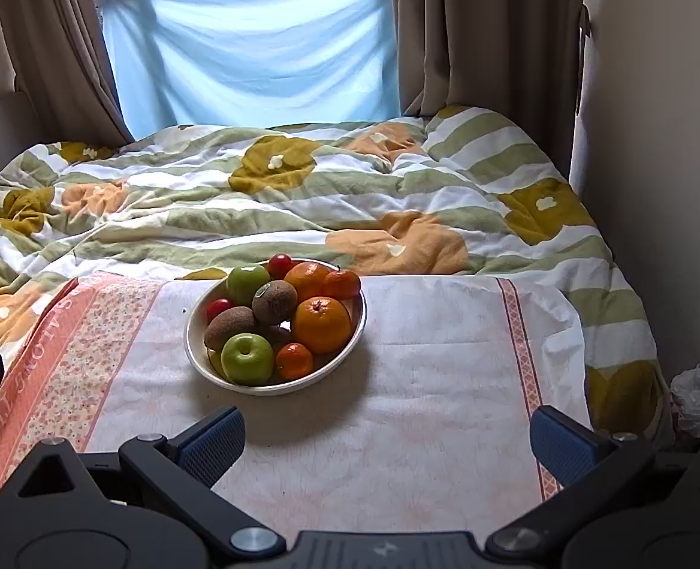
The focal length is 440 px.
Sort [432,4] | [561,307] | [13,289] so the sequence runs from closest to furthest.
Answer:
1. [561,307]
2. [13,289]
3. [432,4]

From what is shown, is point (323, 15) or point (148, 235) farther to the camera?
point (323, 15)

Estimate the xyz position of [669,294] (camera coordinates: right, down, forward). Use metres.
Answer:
(0.735, 0.016, 0.844)

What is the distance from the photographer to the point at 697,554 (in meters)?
0.039

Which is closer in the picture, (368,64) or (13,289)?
(13,289)

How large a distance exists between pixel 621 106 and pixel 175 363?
4.034 feet

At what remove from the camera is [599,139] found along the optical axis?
46.35 inches

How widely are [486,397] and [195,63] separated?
5.457 feet

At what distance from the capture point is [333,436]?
392mm

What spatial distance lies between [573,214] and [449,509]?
759mm

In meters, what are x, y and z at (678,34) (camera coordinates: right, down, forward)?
(0.713, -0.575, 0.673)

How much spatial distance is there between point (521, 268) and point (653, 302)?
43.4 centimetres

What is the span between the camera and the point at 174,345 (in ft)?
1.632

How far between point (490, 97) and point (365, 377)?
1156 mm

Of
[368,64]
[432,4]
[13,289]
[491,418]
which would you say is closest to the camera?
[491,418]

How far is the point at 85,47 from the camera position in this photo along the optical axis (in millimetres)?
1301

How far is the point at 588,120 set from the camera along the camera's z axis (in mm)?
1239

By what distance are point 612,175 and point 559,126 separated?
32.8 cm

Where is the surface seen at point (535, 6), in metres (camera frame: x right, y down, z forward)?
(0.563, -0.887, 1.122)

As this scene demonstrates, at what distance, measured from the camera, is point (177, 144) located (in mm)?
1388

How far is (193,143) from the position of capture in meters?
1.344

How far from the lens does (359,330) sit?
0.444 metres

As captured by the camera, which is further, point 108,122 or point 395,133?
point 108,122
